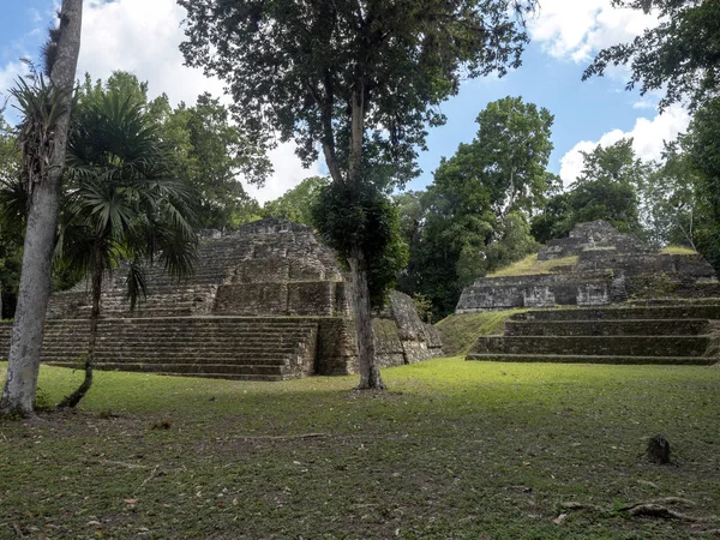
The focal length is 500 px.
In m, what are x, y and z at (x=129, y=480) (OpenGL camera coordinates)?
(-1.56, -1.42, -3.38)

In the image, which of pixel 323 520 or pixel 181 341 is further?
pixel 181 341

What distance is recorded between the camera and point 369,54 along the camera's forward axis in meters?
8.46

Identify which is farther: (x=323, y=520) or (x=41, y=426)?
(x=41, y=426)

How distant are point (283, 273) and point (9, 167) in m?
11.5

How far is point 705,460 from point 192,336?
11.5m

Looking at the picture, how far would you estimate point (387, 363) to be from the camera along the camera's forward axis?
14.0m

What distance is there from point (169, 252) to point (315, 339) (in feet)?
19.2

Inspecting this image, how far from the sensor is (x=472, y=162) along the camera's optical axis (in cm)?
3212

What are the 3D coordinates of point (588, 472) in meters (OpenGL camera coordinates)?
(1.59, -1.41, -3.48)

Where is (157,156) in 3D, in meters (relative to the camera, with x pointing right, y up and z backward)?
(-2.61, 1.46, -6.45)

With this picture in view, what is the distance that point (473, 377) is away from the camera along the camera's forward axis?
10.5 meters

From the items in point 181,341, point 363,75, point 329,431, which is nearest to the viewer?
point 329,431

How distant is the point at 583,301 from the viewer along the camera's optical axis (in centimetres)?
1839

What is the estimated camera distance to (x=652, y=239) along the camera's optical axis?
31953mm

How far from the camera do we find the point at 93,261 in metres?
6.45

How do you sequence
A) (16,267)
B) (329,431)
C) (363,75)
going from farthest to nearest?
(16,267) > (363,75) > (329,431)

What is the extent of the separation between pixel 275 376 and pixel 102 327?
7.32 m

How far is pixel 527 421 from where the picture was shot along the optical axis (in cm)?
536

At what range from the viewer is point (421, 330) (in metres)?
17.8

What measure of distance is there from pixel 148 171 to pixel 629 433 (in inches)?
242

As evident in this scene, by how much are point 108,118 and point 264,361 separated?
616 cm

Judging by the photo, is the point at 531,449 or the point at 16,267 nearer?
the point at 531,449
